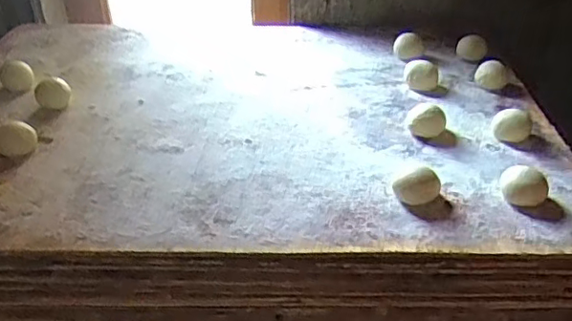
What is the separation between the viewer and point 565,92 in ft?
2.59

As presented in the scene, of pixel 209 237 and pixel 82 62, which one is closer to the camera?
pixel 209 237

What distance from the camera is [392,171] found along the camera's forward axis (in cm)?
46.3

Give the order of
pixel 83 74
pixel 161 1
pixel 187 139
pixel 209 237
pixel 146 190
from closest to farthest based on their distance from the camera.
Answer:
pixel 209 237 → pixel 146 190 → pixel 187 139 → pixel 83 74 → pixel 161 1

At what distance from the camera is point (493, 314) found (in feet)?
1.35

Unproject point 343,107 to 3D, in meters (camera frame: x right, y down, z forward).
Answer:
(0.057, -0.052, 0.556)

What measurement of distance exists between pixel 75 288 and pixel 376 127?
0.29m

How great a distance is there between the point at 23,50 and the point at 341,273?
1.653 feet

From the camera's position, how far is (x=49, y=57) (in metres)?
0.67

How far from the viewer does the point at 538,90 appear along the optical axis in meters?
0.79

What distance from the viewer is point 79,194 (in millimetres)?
448

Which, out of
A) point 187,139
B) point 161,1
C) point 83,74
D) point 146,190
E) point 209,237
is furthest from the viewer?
point 161,1

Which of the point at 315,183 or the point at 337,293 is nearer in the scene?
the point at 337,293

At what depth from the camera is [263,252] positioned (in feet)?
1.27

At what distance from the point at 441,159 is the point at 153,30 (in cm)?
81.6

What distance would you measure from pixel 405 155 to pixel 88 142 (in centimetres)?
28.3

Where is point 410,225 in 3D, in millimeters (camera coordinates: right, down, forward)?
(89, 47, 406)

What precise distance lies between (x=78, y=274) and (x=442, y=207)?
0.885ft

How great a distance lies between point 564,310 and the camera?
1.343 feet

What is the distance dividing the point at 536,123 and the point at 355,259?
254 millimetres

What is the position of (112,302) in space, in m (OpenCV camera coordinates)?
(-0.126, 0.103, 0.412)

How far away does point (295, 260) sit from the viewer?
0.39m

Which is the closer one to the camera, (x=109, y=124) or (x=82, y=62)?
(x=109, y=124)
